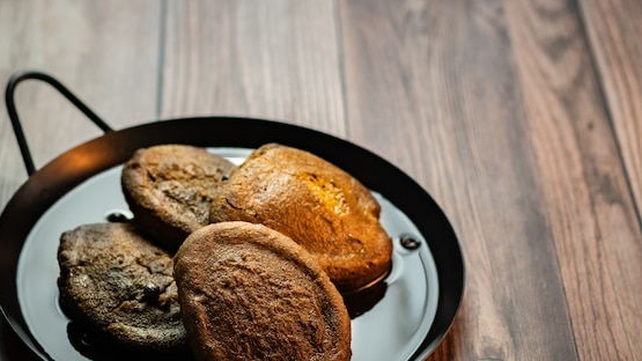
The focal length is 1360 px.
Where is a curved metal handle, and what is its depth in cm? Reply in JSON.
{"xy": [15, 115], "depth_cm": 66.2}
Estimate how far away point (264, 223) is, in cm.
62.2
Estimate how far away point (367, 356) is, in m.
0.62
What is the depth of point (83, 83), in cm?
79.5
